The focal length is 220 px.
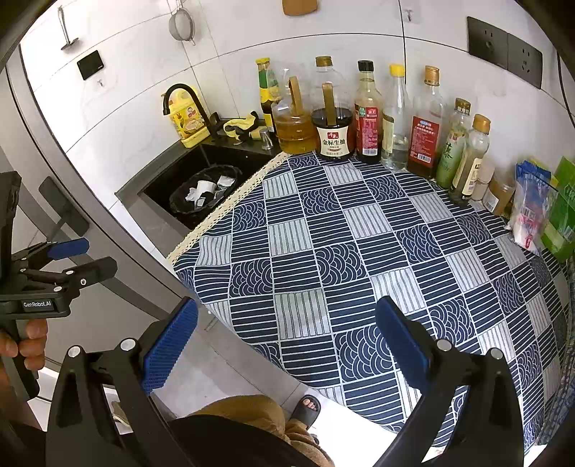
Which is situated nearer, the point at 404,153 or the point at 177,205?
the point at 404,153

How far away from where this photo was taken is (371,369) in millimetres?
235

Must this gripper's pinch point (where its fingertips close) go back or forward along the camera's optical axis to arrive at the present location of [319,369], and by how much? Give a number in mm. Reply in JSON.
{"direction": "forward", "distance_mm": 121}

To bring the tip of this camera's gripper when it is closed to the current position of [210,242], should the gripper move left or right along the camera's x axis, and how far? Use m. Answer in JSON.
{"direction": "left", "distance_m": 0.147}

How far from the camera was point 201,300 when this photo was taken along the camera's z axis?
0.363m

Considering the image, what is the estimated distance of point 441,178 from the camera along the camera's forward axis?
1.240ft

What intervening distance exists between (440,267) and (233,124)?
75.0 cm

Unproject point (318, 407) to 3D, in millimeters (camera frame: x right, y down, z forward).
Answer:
(169, 814, 827)

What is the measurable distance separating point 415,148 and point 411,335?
450 millimetres

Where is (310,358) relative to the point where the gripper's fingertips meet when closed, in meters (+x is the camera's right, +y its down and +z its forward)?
(0.035, 0.123, 0.134)

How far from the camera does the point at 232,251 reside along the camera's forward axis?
399mm

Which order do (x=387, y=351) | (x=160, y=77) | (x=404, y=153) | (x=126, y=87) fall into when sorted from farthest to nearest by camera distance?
1. (x=160, y=77)
2. (x=126, y=87)
3. (x=404, y=153)
4. (x=387, y=351)

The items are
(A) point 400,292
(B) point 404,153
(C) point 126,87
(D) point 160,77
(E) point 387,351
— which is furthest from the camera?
(D) point 160,77

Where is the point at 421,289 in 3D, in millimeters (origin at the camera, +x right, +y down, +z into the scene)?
(207, 77, 282)

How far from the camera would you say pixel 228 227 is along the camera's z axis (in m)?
0.445

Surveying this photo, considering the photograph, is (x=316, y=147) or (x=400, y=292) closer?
(x=400, y=292)

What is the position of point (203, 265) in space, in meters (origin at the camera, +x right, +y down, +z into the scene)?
(-0.150, 0.050, 0.393)

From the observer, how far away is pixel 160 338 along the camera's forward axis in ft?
0.247

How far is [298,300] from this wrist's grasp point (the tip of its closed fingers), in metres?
0.196

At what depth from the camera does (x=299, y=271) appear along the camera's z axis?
1.149 feet

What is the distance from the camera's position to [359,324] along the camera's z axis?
0.912 feet

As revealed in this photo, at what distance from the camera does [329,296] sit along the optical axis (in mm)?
310

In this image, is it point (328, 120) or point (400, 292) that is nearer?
point (400, 292)

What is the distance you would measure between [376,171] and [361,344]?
361 millimetres

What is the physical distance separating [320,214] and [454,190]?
0.288 metres

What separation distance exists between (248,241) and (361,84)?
15.50 inches

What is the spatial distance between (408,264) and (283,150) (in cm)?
43.3
